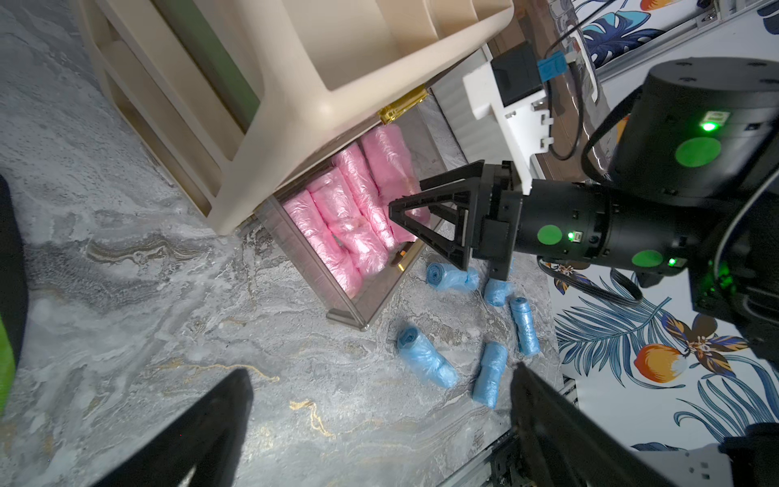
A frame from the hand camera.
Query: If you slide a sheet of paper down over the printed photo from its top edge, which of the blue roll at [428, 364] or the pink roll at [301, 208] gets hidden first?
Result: the pink roll
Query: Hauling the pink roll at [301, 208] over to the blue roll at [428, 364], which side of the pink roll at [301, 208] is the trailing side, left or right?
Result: left
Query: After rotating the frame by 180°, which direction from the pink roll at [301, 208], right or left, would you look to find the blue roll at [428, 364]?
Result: left
